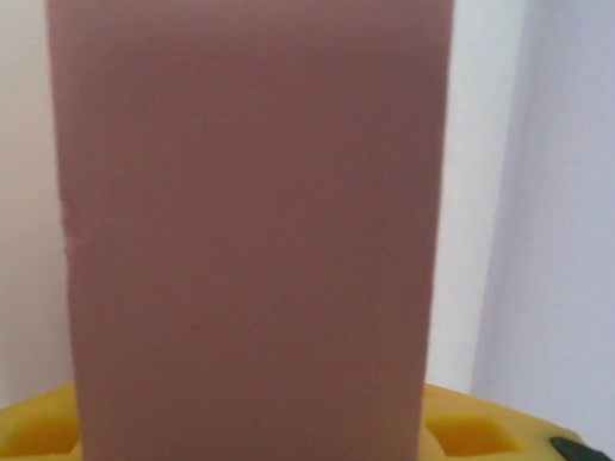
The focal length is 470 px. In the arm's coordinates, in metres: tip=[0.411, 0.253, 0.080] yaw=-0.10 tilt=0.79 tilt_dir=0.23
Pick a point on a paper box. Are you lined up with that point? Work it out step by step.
Paper box: pixel (248, 197)
Going straight down, the gripper lands at: (99, 290)
Gap right in the picture ≈ -0.023 m (measured parallel to the ground, though from here the point appears right of the landing spot)
Gap up in the picture ≈ 0.046 m
Picture right, in the arm's axes = (cos(yaw), sin(yaw)) = (cos(-0.10), sin(-0.10)) = (0.995, -0.100)
Picture up, in the arm's axes = (-sin(yaw), cos(yaw)) = (0.100, 0.995)
Move = gap right * picture right + gap up * picture up = -0.023 * (0.995, -0.100) + 0.046 * (0.100, 0.995) = (-0.018, 0.048) m
Goal = tip + move = (0.411, 0.253) + (-0.018, 0.048) = (0.393, 0.301) m
Length of the move = sqrt((-0.018)^2 + 0.048^2) = 0.051 m
Lined up (within 0.02 m)? 0.051 >= 0.02, so no
